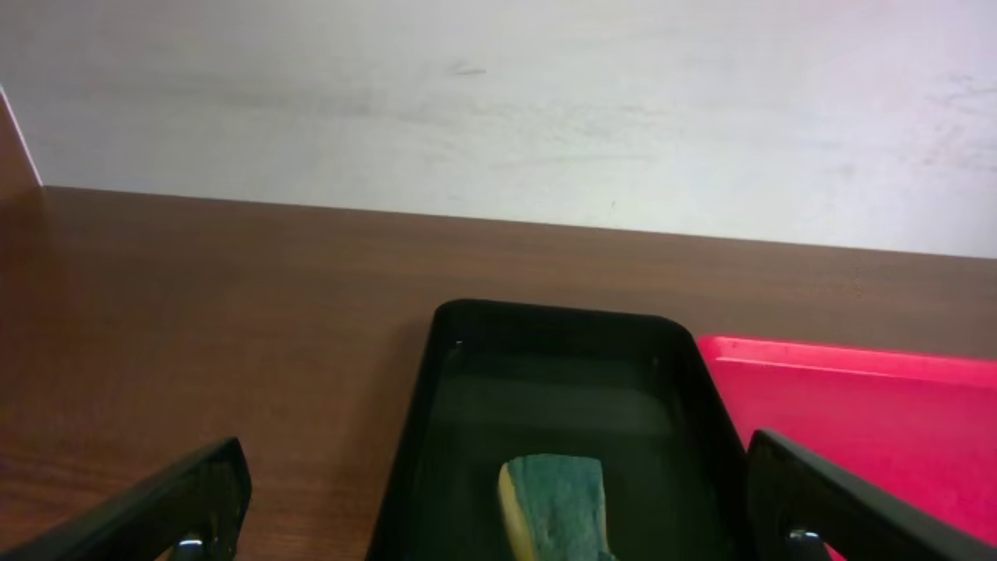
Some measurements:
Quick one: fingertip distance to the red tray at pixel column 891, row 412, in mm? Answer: 406mm
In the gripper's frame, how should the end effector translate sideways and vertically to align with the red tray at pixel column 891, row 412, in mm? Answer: right: 290mm, down: 178mm
